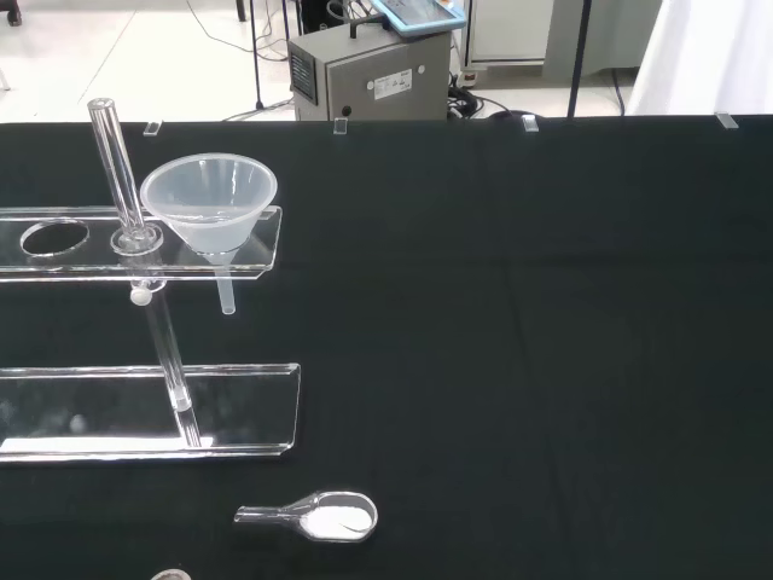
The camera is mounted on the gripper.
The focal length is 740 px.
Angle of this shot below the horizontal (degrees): 40
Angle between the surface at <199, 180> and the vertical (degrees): 30
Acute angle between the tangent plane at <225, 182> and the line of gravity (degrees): 31
